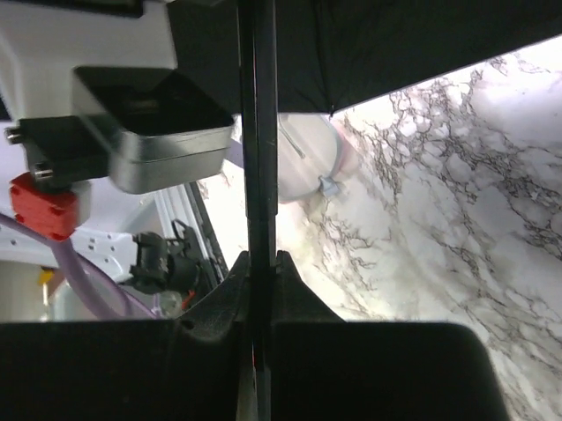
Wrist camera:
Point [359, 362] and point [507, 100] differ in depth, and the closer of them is point [359, 362].
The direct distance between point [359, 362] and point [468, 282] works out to 399 mm.
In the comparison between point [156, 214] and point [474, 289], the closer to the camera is point [474, 289].
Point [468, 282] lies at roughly 372 mm from the camera.
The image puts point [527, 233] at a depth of 353 mm.
